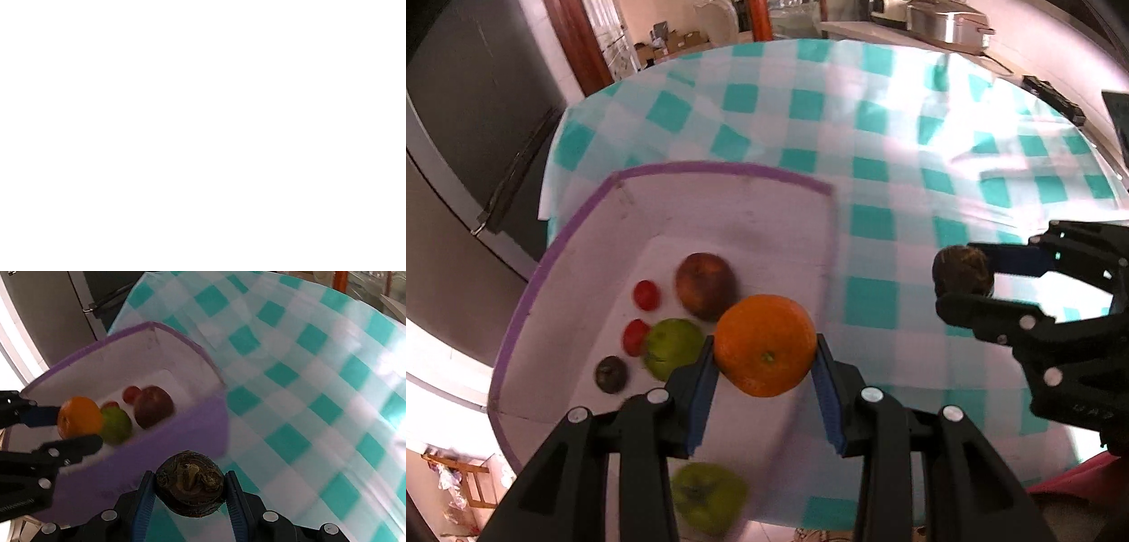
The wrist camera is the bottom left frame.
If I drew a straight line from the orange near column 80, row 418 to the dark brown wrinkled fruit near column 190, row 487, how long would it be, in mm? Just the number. 101
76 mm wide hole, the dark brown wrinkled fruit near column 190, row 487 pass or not Yes
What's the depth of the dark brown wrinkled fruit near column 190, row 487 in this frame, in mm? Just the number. 106
